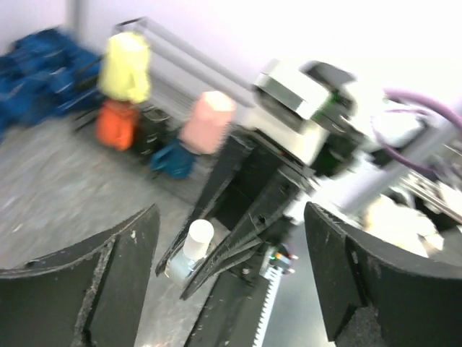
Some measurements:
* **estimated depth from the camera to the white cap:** 173mm
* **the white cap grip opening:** 14mm
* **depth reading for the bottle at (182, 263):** 194mm
